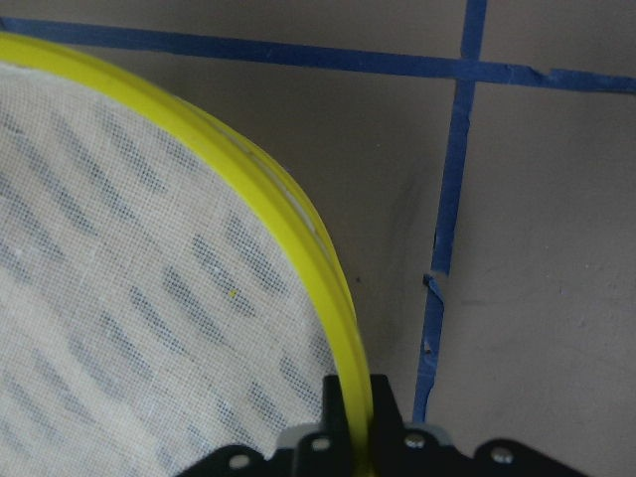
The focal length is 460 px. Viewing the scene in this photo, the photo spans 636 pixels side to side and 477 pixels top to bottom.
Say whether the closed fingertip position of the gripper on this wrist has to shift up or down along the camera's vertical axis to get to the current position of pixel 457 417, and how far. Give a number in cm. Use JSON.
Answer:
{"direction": "down", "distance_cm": 4.2}

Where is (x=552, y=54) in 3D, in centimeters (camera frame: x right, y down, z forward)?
(11.5, -9.2, 22.9)

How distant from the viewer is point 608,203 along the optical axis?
24.0cm

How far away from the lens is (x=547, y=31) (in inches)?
8.95

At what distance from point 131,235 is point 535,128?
0.648 ft

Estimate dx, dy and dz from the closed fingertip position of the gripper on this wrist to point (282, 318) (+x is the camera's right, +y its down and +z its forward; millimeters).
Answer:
(-25, -28, 9)

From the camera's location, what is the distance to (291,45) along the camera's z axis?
0.747 feet

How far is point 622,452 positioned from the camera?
260 millimetres

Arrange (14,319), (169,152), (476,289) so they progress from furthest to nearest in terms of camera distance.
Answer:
(476,289) → (14,319) → (169,152)

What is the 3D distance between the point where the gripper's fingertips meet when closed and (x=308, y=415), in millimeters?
20

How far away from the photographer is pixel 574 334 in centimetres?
25.0

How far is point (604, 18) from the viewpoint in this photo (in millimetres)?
226

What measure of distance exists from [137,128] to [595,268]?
0.232m

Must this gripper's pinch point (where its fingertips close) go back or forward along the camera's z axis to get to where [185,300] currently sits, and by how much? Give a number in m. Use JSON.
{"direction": "forward", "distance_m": 0.020}

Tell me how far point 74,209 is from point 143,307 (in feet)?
0.150

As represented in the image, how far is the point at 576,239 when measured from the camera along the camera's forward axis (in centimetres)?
24.3

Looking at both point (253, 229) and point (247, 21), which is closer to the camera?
point (253, 229)

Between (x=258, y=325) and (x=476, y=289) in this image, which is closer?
(x=258, y=325)

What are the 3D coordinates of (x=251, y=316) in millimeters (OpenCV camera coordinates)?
(-26, 30, 175)

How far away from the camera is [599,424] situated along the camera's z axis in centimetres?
25.8

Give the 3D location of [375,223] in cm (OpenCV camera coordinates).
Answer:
(2.9, -0.8, 24.1)

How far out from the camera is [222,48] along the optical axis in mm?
228

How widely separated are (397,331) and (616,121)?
0.155 metres

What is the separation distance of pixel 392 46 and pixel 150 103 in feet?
0.481

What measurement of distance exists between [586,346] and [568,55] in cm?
15.3

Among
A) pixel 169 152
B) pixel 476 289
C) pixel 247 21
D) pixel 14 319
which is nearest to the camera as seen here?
pixel 169 152

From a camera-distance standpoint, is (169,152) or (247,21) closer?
(169,152)
